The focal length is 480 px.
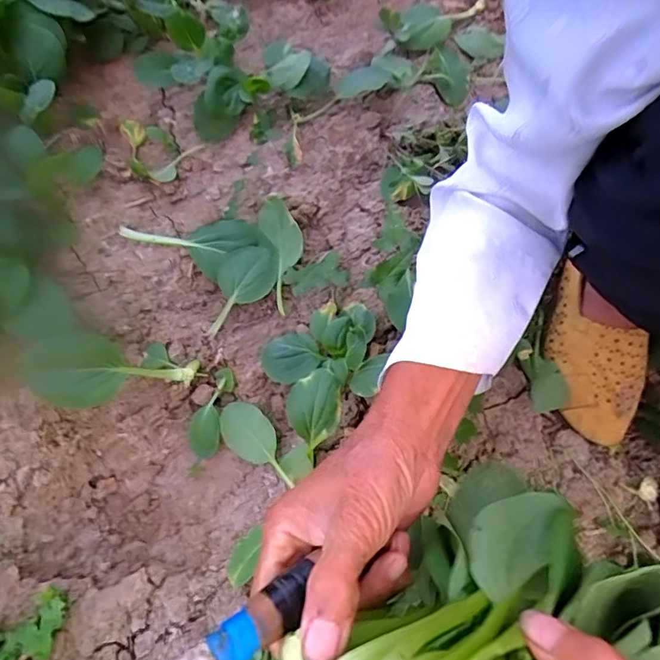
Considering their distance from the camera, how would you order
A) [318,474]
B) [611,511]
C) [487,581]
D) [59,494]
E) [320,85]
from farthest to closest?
[320,85] → [59,494] → [611,511] → [318,474] → [487,581]

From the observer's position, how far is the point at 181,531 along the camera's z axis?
475 mm

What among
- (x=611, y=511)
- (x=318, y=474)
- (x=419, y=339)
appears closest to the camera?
(x=318, y=474)

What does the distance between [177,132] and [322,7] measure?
285 mm

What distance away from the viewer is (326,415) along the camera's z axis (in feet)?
1.41

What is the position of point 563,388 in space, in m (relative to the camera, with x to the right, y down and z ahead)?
(0.219, 0.055, 0.448)

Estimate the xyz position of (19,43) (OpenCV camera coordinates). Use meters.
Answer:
(-0.342, -0.315, 0.526)

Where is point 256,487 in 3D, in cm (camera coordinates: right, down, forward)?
(-7.4, 15.9, 48.3)

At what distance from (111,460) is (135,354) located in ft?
0.38

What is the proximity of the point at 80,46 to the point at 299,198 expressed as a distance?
0.35m

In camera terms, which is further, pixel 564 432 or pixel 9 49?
pixel 9 49

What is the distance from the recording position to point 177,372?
0.52 m

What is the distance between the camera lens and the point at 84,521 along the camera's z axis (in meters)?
0.49

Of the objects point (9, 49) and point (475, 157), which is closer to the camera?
point (475, 157)

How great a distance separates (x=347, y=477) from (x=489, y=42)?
2.191 ft

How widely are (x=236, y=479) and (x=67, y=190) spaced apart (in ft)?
1.29

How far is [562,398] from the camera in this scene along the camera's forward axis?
1.447ft

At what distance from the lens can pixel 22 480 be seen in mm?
475

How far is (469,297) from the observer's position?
0.30 m

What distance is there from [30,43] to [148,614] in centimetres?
60.5

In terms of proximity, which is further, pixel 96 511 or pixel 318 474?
pixel 96 511

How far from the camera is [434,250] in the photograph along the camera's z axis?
333 millimetres

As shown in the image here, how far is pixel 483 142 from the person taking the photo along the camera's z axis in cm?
31.5
